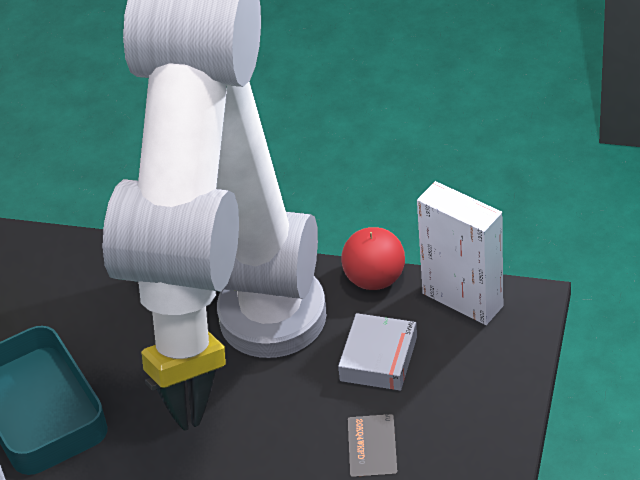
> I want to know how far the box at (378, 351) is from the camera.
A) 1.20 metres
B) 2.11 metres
B
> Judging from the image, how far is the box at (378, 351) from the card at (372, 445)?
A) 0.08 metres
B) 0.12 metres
B
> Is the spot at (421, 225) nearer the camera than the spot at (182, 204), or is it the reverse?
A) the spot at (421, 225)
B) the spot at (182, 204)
B
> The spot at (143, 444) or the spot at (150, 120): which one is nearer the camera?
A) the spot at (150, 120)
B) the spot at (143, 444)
A
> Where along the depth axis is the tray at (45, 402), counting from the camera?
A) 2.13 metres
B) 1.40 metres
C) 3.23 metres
A
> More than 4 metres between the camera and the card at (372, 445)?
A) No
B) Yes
A
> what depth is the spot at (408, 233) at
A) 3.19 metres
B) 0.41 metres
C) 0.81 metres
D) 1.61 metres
A
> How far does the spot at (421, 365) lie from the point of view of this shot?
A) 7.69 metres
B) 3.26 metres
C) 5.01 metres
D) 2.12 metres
D
